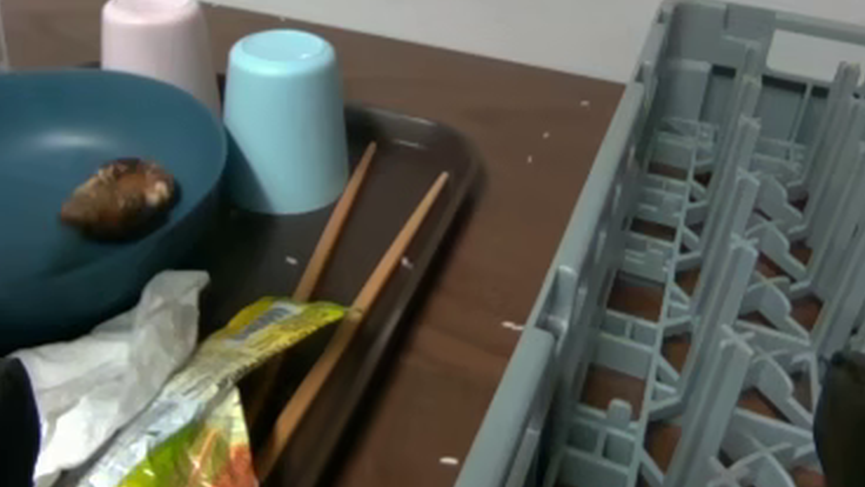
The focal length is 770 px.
my fingertips and the large dark blue plate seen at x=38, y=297: how far apart?
Answer:
247 millimetres
my fingertips and the white tissue: how far apart?
Answer:
212 millimetres
